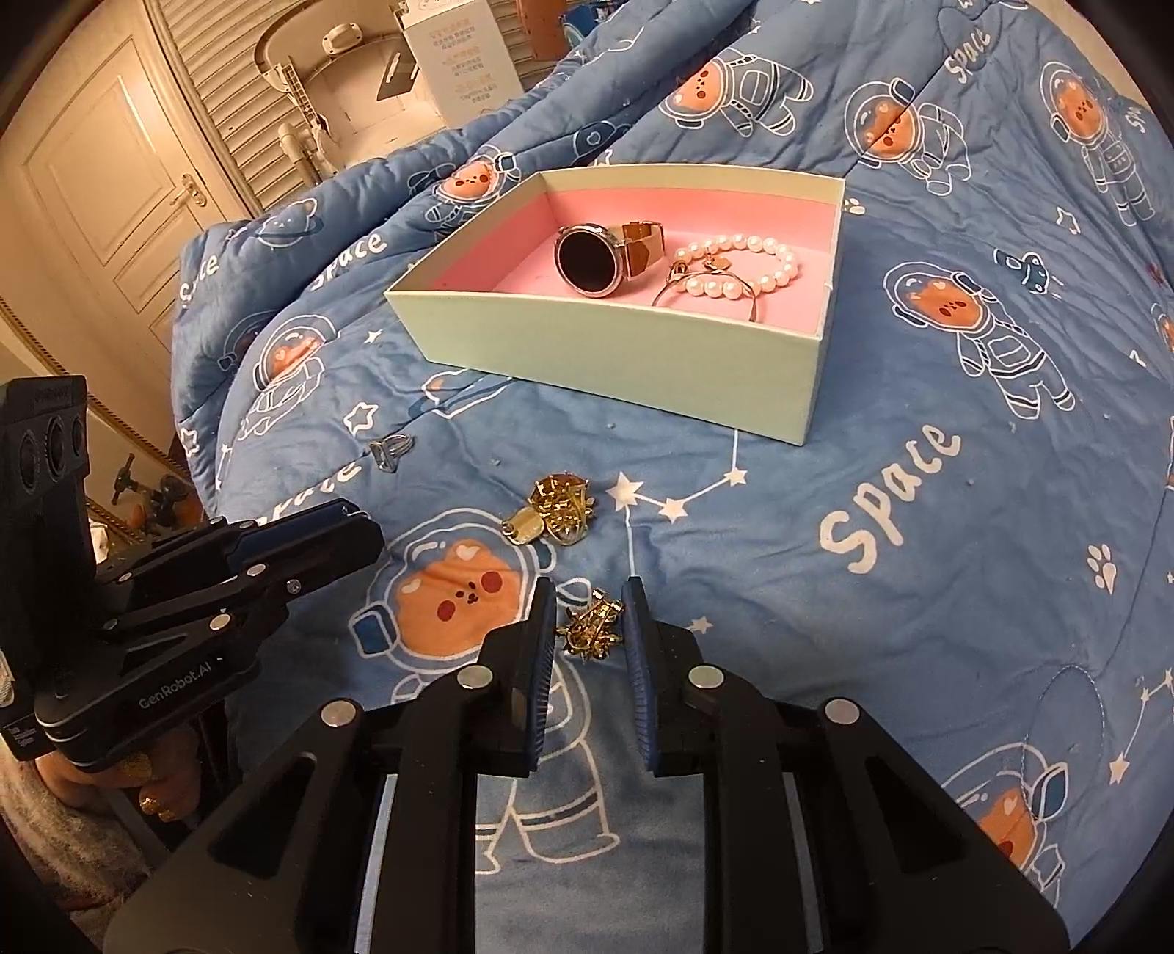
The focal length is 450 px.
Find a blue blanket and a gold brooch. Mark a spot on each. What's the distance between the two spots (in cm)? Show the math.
Blue blanket: at (960, 558), depth ≈ 10.6 cm
Gold brooch: at (560, 505), depth ≈ 15.0 cm
Offset across the image ≈ 13.0 cm
Depth offset = 15.0 − 10.6 = 4.4 cm
Straight-line distance = √(offset across the image² + depth offset²) = √(13.0² + 4.4²) = 13.7 cm
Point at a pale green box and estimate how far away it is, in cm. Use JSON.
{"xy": [743, 376], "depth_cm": 13.6}
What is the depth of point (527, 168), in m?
0.297
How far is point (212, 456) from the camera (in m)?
0.310
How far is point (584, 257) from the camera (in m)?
0.214
